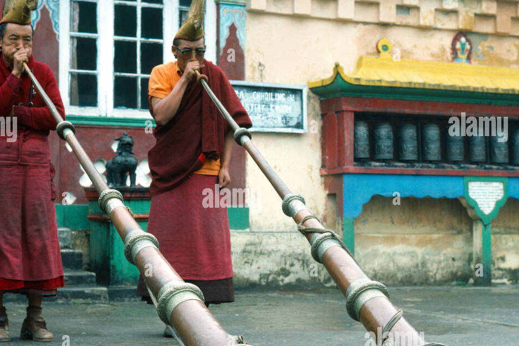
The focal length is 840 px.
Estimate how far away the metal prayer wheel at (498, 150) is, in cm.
918.8
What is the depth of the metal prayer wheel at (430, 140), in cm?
886.7
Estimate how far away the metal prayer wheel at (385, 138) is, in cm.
861.7
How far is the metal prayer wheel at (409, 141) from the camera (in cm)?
878.1
